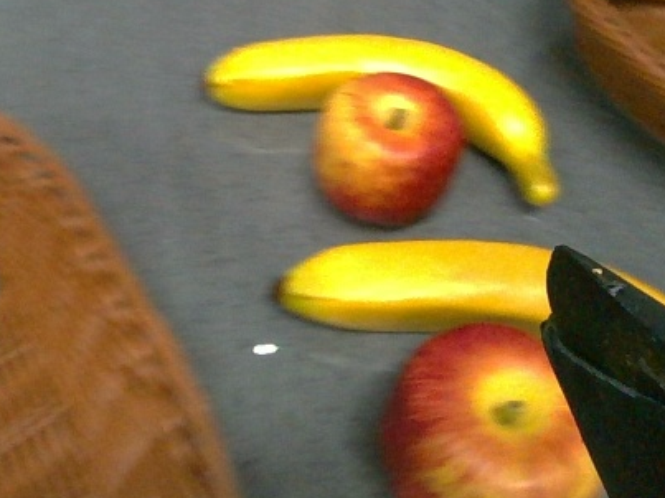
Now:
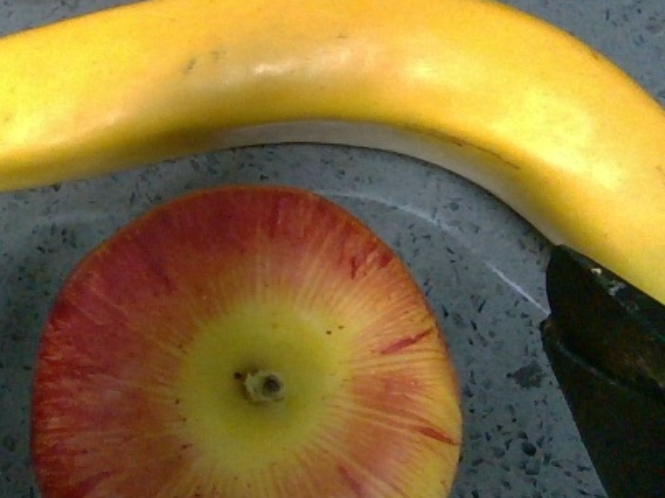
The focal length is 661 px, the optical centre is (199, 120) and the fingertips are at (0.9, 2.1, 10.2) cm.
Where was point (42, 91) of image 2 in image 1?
[381, 272]
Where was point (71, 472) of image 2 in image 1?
[430, 415]
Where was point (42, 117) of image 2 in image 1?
[380, 286]
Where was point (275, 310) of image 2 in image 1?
[519, 376]
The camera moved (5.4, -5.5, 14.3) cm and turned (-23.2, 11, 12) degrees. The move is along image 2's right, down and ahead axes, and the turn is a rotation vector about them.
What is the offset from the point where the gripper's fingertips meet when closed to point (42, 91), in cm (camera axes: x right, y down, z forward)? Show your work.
In image 1: (381, 272)
Lens distortion: small
Corrected for the turn = (381, 272) rotated by (23.2, -11, -12) degrees = (248, -26)
Disparity in x = 248 - 42 = 206 px
Pixels from centre = 248 - 199 = 49 px
Depth = (focal length * move right - pixels from centre * move ahead) / disparity = (661 * 5.4 - 49 * 14.3) / 206 = (3569.4 - 700.7) / 206 = 2868.7 / 206 = 13.9 cm
Right of the camera = (x - centre x) * depth / focal length = (42 - 199) * 13.9 / 661 = -3.3 cm
Down from the camera = (y - centre y) * depth / focal length = (91 - 120) * 13.9 / 661 = -0.6 cm
Offset = (right, down, depth) - fingertips = (-3.3, -0.6, 13.9) - (0.9, 2.1, 10.2) = (-4.2, -2.7, 3.7) cm
Between the fingers? no
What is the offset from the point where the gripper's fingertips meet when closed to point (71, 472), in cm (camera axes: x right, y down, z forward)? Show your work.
In image 1: (430, 415)
Lens distortion: small
Corrected for the turn = (430, 415) rotated by (23.2, -11, -12) degrees = (305, 90)
Disparity in y = 90 - 472 = -382 px
Pixels from centre = 90 - 120 = -30 px
Depth = (focal length * move down - pixels from centre * move ahead) / disparity = (661 * (-5.5) - (-30) * 14.3) / (-382) = (-3635.5 - (-429)) / (-382) = -3206.5 / (-382) = 8.4 cm
Right of the camera = (x - centre x) * depth / focal length = (71 - 199) * 8.4 / 661 = -1.6 cm
Down from the camera = (y - centre y) * depth / focal length = (472 - 120) * 8.4 / 661 = 4.5 cm
Offset = (right, down, depth) - fingertips = (-1.6, 4.5, 8.4) - (0.9, 2.1, 10.2) = (-2.5, 2.4, -1.8) cm
Between the fingers? maybe
